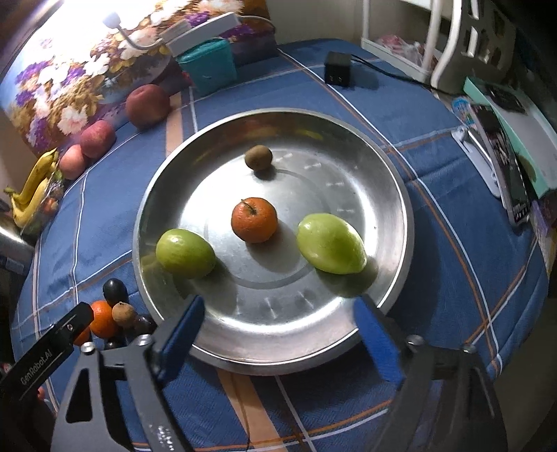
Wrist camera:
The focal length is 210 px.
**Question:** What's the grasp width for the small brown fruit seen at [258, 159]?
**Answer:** 2.7cm

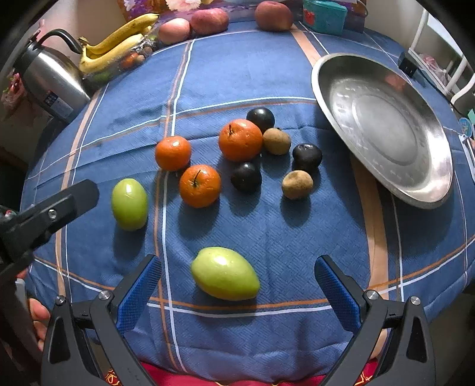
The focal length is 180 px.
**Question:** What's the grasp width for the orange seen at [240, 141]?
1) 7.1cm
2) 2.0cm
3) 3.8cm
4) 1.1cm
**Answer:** 3) 3.8cm

